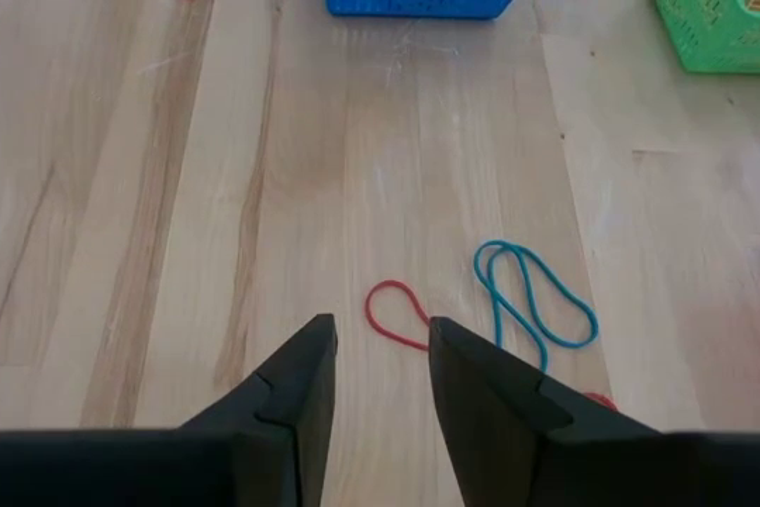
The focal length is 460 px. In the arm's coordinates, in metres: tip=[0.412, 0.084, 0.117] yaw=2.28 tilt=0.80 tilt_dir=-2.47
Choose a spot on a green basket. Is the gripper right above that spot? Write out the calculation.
Green basket: at (731, 40)
Spot straight below the gripper: (353, 403)
Offset right in the image ≈ 0.244 m
Offset up in the image ≈ 0.221 m
Image right, in the arm's axes = (cos(yaw), sin(yaw)) = (cos(2.28), sin(2.28)) = (-0.651, 0.759)
Image up, in the arm's axes = (-sin(yaw), cos(yaw)) = (-0.759, -0.651)
Move = offset right × image right + offset up × image up = 0.244 × (-0.651, 0.759) + 0.221 × (-0.759, -0.651) = (-0.327, 0.041) m
New position = tip + move = (0.412, 0.084) + (-0.327, 0.041) = (0.085, 0.125) m
Length of the move = √((-0.327)² + 0.041²) = 0.330 m
Lined up (within 0.02 m)? 0.330 ≥ 0.02, so no
